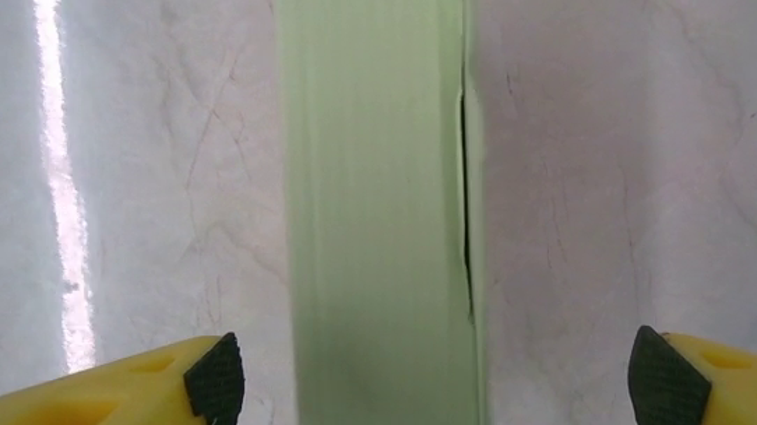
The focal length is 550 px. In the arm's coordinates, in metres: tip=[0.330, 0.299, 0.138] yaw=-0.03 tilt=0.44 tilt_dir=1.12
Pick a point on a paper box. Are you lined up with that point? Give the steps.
Paper box: at (380, 213)
Where the gripper would land: (416, 319)
Error right in the image ≈ -0.008 m
Error up in the image ≈ 0.023 m
Image right, in the arm's axes = (cos(yaw), sin(yaw)) = (cos(-0.03), sin(-0.03)) = (1.000, -0.030)
Image up, in the arm's axes = (-sin(yaw), cos(yaw)) = (0.030, 1.000)
Move = error right × image right + error up × image up = -0.008 × (1.000, -0.030) + 0.023 × (0.030, 1.000) = (-0.007, 0.023) m
Target = tip + move = (0.330, 0.299) + (-0.007, 0.023) = (0.323, 0.322) m
Length of the move = √((-0.007)² + 0.023²) = 0.024 m
Lined up (within 0.02 m)? 0.024 ≥ 0.02, so no
